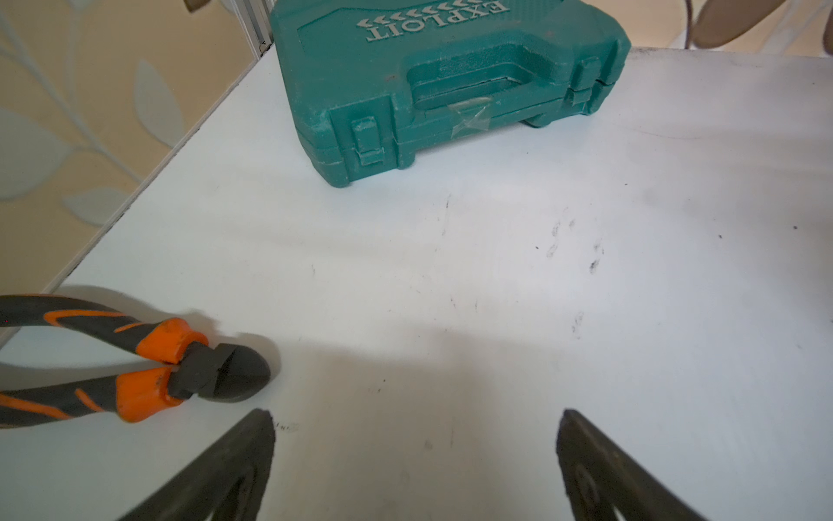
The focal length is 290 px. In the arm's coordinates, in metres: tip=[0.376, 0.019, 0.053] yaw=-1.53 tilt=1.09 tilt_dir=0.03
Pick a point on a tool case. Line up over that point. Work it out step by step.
Tool case: pixel (403, 77)
Going straight down, the gripper lands at: (414, 439)
Offset right in the picture ≈ -0.007 m
Offset up in the picture ≈ 0.180 m
Picture right, in the arm's axes = (cos(yaw), sin(yaw)) = (cos(-1.53), sin(-1.53)) = (0.041, -0.999)
Picture up, in the arm's axes = (-sin(yaw), cos(yaw)) = (0.999, 0.041)
Move = offset right × picture right + offset up × picture up = -0.007 × (0.041, -0.999) + 0.180 × (0.999, 0.041) = (0.180, 0.014) m
Target = tip + move = (0.376, 0.019) + (0.180, 0.014) = (0.556, 0.033) m
Distance to move = √(0.180² + 0.014²) = 0.181 m
Lined up already (within 0.02 m)? 0.181 ≥ 0.02, so no
